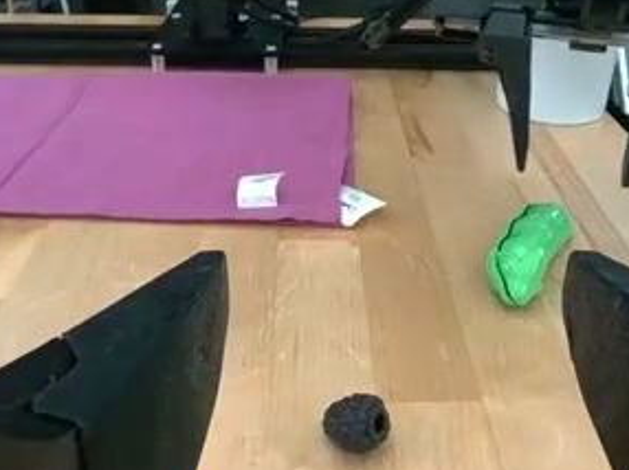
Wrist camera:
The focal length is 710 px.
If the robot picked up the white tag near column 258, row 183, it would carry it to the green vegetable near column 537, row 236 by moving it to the right in the frame.
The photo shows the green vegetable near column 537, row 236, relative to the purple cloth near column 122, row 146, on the right.
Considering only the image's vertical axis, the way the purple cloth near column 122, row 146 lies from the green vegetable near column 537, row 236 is up.
